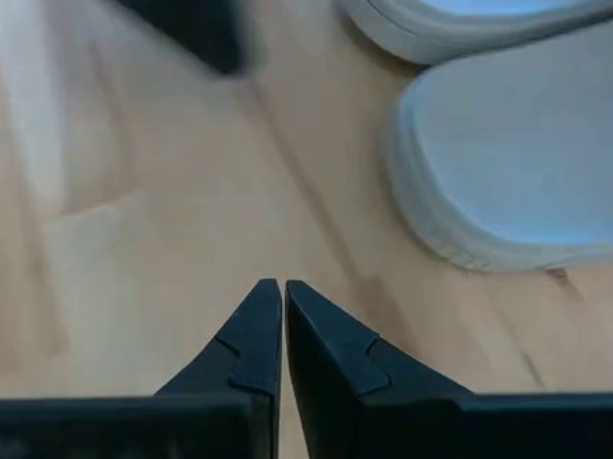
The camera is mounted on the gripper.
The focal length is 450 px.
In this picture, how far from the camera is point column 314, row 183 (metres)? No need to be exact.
Point column 314, row 183 sits 0.18 metres from the camera.

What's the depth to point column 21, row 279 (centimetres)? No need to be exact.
Seen from the camera, point column 21, row 279 lies at a depth of 15 centimetres.

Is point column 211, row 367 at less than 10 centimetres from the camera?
yes

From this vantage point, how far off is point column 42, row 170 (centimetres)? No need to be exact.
From where the picture was taken, point column 42, row 170 is about 17 centimetres away.

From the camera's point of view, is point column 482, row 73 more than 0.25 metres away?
no

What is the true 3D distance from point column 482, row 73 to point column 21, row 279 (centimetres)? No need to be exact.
The distance from point column 482, row 73 to point column 21, row 279 is 18 centimetres.

